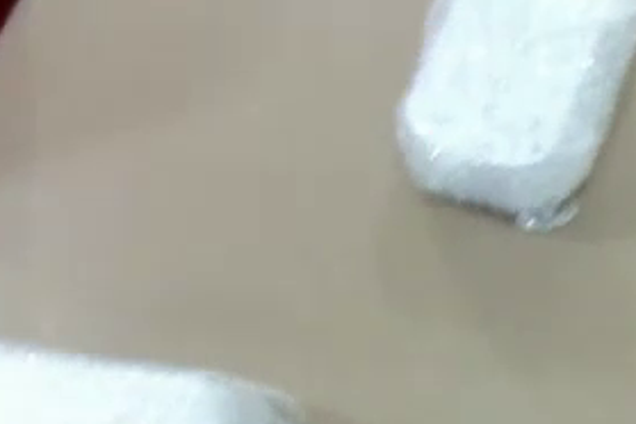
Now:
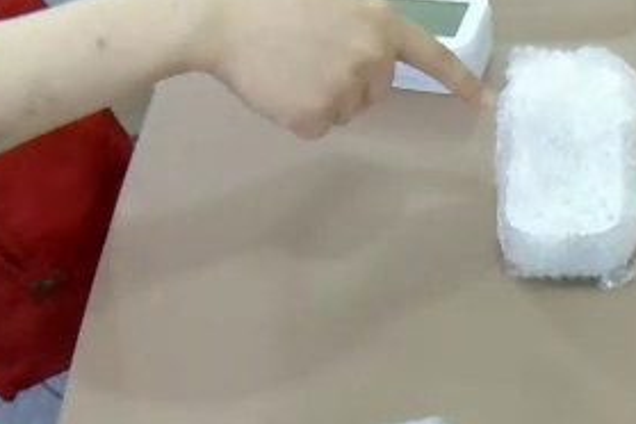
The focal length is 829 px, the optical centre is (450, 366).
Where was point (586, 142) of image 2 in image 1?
[544, 35]
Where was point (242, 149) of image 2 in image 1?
out of view
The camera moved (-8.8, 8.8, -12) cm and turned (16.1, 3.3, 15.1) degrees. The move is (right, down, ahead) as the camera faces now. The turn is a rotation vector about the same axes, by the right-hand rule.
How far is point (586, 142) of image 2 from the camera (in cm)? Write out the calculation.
In image 1: (544, 35)
Lens distortion: too large to triangulate
Estimated depth: about 48.7 cm
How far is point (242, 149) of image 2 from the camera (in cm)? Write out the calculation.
In image 1: out of view, so can't triangulate
Estimated depth: about 60.1 cm
